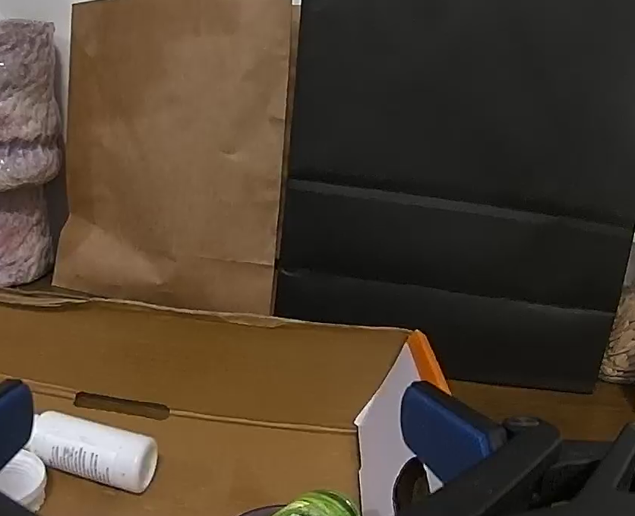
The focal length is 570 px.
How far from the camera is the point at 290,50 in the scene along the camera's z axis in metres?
0.428

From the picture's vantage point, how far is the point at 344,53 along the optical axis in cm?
36.2

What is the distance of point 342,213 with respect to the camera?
38.7 centimetres

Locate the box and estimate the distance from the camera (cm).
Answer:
(142, 333), 30.5 cm

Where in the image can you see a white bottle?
(96, 451)

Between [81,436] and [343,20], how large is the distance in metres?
0.300

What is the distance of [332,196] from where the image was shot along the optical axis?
385mm

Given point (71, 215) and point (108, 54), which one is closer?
point (108, 54)

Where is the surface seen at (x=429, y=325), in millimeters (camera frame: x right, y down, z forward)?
(81, 48, 399)

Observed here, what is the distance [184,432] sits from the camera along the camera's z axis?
30.4 centimetres

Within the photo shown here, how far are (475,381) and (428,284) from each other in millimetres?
85

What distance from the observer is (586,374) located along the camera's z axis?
1.283 ft

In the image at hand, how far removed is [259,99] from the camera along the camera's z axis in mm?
423

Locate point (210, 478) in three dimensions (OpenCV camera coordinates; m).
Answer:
(-0.053, 0.114, 0.272)

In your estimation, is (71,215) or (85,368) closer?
(85,368)

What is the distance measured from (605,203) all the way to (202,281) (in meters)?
0.314

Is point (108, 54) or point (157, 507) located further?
point (108, 54)

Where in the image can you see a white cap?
[23, 479]

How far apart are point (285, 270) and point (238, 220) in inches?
2.49

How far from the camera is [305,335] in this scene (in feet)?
0.999
